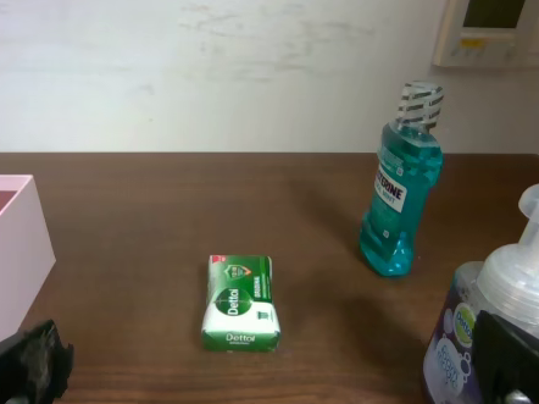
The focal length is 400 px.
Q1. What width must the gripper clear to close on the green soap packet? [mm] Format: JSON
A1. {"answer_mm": 49}

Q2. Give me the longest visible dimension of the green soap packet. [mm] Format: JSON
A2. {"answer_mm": 79}

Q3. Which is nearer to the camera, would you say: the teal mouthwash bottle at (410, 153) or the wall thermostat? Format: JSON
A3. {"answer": "teal mouthwash bottle"}

